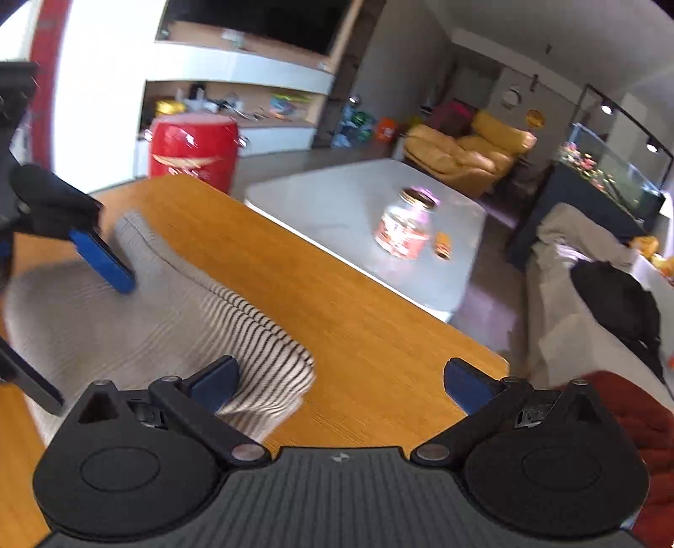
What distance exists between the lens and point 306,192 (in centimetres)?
87.3

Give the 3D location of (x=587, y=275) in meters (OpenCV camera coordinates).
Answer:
(1.076, -0.046, 1.064)

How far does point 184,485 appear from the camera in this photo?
4.1cm

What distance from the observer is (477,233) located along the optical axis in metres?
1.115

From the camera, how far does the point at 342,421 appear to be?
0.763ft

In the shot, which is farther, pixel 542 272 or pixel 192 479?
pixel 542 272

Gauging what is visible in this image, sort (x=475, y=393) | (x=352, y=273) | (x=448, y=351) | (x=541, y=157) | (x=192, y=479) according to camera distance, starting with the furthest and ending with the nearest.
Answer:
(x=541, y=157), (x=352, y=273), (x=448, y=351), (x=475, y=393), (x=192, y=479)

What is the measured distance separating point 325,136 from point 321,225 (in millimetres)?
2546

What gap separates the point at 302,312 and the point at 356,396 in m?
0.103

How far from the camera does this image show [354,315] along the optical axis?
0.335 metres

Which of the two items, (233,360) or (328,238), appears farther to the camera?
(328,238)

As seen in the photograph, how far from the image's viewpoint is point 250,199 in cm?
73.7

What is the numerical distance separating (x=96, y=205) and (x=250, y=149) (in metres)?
2.241

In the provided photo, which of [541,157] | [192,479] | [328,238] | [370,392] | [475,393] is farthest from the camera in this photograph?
[541,157]

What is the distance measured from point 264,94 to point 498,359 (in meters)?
2.656

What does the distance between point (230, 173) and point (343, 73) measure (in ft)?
7.922

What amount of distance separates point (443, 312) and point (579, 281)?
3.079 ft

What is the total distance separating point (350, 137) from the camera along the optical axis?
3393 mm

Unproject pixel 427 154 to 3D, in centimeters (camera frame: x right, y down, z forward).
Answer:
(65.5, -98.7, 216.5)

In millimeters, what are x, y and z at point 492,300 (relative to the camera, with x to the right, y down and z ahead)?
(857, 86, 1631)

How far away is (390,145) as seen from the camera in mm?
4396

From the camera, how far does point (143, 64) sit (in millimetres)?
1015

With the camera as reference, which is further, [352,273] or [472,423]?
[352,273]
